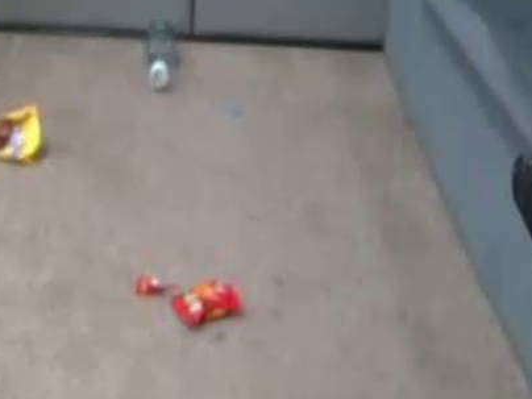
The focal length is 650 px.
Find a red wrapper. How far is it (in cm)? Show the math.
Position in the image: (210, 302)
Edges: (177, 312), (237, 292)
Size in pixels = √((237 − 177)² + (312 − 292)²) = 63 px
True size ≈ 7.5 cm
Depth = focal length × true size / size in pixels = 650 × 7.5 / 63 = 77.4 cm
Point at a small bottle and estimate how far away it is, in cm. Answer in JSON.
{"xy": [161, 38], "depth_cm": 136.4}
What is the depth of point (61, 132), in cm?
109.8
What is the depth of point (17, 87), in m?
1.221
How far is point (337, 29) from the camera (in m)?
1.428
